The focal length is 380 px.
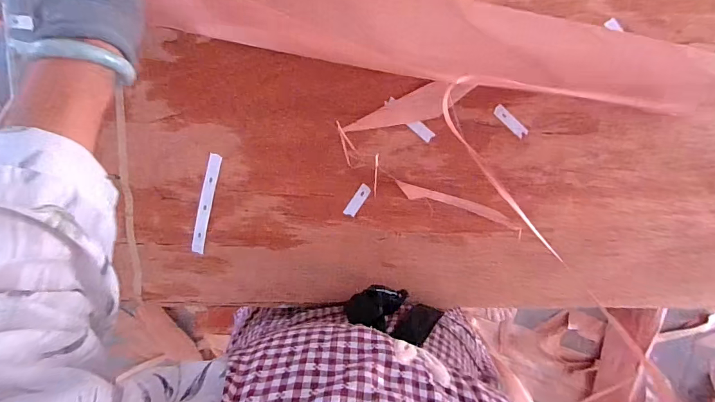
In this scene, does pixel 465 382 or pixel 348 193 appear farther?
pixel 348 193

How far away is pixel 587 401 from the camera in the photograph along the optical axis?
1.444 meters

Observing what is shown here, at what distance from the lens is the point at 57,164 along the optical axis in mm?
270

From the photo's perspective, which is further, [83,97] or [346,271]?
[346,271]

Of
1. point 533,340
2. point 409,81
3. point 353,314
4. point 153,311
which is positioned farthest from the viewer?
point 533,340

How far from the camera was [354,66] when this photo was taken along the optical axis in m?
0.418

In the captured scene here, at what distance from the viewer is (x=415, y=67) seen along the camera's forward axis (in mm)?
428

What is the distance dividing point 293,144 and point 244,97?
7.6cm

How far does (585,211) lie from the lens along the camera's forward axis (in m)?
0.462

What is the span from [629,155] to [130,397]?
0.548 m

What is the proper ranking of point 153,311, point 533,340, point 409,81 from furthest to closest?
1. point 533,340
2. point 153,311
3. point 409,81

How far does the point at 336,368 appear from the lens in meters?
0.256

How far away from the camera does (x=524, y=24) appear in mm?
418

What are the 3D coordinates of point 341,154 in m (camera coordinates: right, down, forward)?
(-0.018, -0.054, 0.441)

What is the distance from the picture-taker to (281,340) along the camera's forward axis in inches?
11.28

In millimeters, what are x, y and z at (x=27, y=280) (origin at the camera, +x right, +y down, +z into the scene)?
(-226, 54, 258)

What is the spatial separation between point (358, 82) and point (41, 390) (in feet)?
1.197

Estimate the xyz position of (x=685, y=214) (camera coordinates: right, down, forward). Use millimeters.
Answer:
(412, 17, 476)

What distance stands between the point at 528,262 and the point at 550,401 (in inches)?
50.83

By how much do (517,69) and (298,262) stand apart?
1.123 feet

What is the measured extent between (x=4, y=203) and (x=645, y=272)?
650mm

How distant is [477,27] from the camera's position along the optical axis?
418mm

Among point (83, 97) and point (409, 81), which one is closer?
point (83, 97)
